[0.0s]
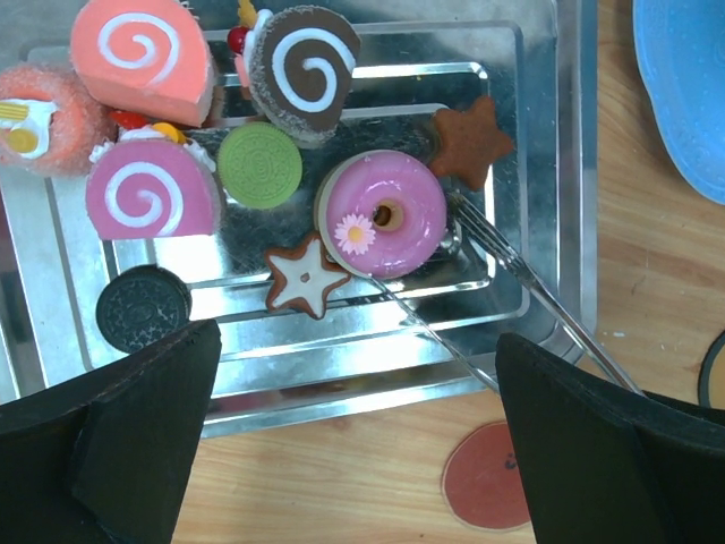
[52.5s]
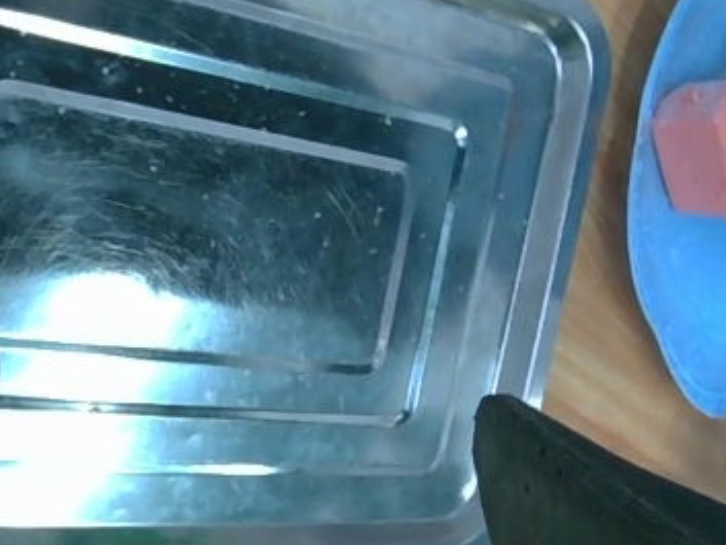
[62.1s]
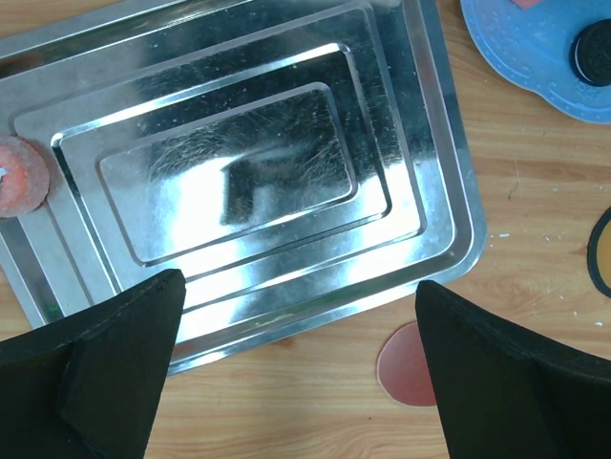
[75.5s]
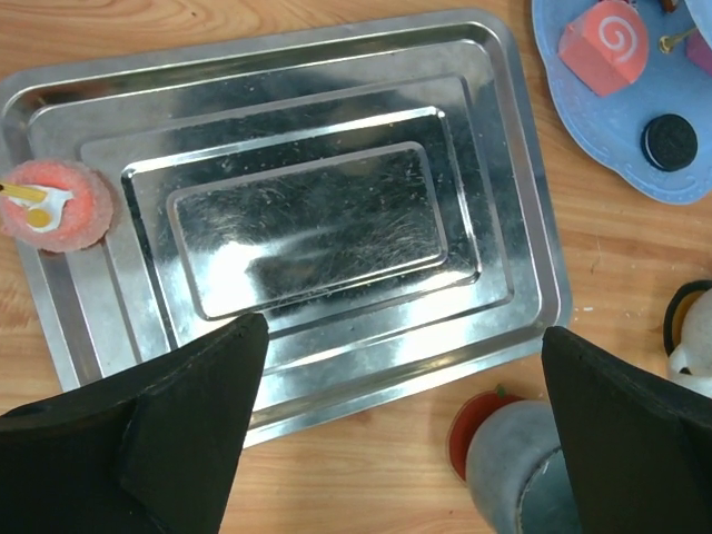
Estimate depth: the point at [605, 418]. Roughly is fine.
96 mm

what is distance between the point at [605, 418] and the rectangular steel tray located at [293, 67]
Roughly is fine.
305 mm

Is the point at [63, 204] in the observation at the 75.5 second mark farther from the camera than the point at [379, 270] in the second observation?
nope

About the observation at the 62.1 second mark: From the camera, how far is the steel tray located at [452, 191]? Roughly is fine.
319 mm

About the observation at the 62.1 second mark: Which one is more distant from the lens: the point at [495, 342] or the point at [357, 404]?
the point at [357, 404]

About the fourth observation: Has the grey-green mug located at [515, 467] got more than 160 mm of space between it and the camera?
yep

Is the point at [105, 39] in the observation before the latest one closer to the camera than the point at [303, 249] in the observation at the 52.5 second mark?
yep

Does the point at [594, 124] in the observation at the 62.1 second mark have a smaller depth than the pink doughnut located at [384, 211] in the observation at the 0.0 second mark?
nope

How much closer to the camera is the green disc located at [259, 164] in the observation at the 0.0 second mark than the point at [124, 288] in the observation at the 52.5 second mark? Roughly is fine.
54 mm

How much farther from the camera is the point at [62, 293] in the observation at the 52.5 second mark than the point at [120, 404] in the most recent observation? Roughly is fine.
217 mm

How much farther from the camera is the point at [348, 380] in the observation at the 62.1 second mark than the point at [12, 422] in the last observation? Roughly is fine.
274 mm

